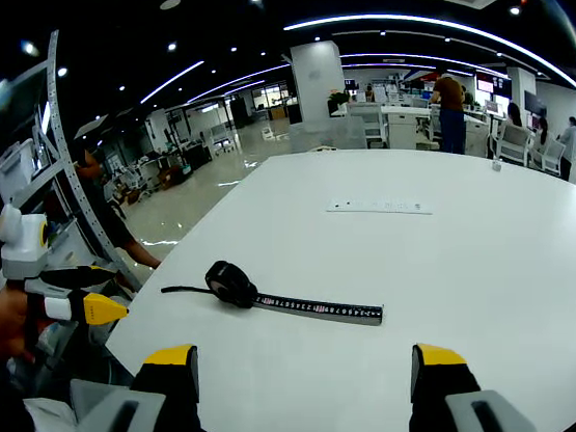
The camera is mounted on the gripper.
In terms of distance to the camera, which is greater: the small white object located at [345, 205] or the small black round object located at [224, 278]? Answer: small white object
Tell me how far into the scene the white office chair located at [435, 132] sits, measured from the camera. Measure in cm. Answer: 262.0
